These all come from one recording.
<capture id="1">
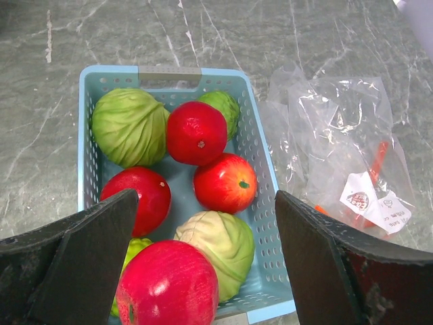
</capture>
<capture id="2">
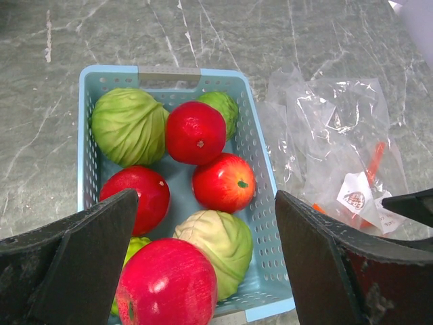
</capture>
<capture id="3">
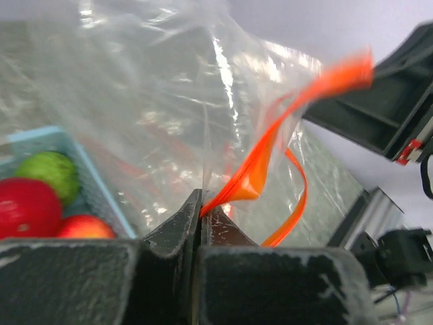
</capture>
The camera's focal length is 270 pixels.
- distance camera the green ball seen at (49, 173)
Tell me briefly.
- That's 30.3 centimetres.
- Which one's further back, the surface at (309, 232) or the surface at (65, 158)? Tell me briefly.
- Looks like the surface at (309, 232).
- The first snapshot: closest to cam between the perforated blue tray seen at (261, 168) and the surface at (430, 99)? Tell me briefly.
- The perforated blue tray seen at (261, 168), I think.
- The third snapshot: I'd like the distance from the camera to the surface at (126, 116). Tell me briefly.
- Depth: 49.5 centimetres.
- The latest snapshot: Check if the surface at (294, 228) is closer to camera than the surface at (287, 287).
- no
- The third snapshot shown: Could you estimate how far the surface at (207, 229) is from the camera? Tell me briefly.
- It's roughly 9.6 centimetres from the lens.
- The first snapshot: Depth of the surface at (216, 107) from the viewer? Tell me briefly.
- Looks like 33.7 centimetres.
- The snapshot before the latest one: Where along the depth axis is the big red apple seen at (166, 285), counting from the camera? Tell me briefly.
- About 18.5 centimetres from the camera.
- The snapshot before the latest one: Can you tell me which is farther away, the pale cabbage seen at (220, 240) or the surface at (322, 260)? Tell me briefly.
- It's the pale cabbage seen at (220, 240).
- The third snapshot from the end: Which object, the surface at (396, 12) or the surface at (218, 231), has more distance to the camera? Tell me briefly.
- That would be the surface at (396, 12).
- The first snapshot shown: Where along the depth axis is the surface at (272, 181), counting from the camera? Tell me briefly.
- That's 31.0 centimetres.
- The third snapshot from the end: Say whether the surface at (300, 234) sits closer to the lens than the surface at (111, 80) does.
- yes
